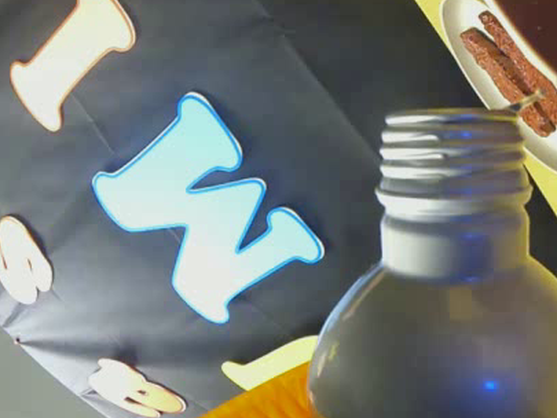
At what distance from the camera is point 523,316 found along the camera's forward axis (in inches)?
2.75

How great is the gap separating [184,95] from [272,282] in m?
0.378

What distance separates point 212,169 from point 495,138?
2.228ft

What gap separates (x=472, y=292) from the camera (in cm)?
7.4

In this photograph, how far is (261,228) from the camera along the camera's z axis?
29.50 inches

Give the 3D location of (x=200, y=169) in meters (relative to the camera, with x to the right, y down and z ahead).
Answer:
(-0.132, -0.069, 0.736)

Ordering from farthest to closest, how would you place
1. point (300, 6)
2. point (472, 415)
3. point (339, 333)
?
point (300, 6) → point (339, 333) → point (472, 415)

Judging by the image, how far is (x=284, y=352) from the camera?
81.4 centimetres

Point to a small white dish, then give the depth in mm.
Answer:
(517,81), 357 mm

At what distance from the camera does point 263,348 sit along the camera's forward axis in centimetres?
83.2

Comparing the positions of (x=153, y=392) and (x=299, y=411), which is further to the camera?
(x=153, y=392)

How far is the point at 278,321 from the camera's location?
31.61 inches

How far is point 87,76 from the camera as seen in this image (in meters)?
0.724

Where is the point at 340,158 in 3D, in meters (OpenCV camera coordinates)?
(0.094, -0.087, 0.682)

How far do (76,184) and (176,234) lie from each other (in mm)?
229

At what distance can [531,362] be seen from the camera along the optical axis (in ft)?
0.217

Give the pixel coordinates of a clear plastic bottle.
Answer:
(462, 367)

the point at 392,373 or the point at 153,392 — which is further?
the point at 153,392

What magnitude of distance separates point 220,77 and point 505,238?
663 millimetres
